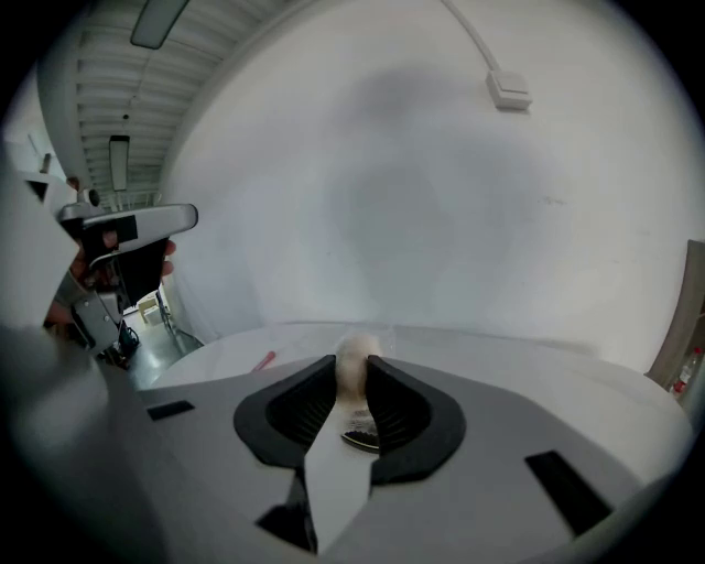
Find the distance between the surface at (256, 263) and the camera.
63.9 cm.
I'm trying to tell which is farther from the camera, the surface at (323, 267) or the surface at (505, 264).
The surface at (323, 267).
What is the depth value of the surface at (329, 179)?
41.0 cm.
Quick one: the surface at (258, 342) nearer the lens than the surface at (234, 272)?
Yep.
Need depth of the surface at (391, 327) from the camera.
46.2 cm.
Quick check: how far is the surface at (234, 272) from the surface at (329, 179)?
67.5 cm.
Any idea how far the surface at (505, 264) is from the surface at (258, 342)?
69.4 cm.
